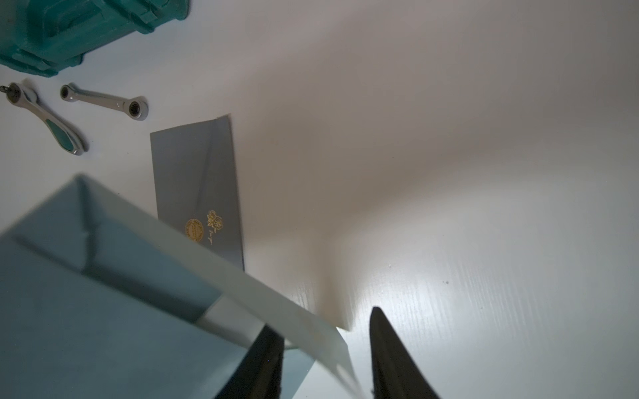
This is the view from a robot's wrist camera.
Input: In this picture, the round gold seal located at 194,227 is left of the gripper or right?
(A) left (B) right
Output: A
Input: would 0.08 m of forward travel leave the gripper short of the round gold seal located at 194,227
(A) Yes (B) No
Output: A
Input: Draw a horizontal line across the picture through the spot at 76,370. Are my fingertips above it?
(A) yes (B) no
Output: A
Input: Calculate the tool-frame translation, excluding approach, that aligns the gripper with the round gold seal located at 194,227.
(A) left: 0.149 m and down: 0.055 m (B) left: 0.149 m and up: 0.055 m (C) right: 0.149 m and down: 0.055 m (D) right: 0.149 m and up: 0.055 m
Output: A
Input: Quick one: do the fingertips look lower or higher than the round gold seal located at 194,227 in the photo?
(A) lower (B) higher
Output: A
